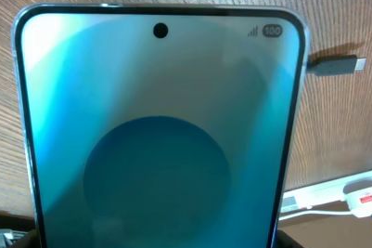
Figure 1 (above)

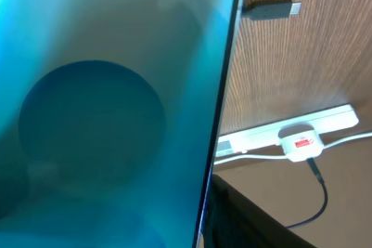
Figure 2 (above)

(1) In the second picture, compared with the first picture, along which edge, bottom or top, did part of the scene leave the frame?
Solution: top
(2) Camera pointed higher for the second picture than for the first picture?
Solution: no
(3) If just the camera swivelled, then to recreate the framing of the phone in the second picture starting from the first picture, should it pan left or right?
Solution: right
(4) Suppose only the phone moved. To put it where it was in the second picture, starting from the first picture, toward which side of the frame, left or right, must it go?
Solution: left
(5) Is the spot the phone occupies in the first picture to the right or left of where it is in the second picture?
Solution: right
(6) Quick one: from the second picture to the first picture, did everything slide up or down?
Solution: down
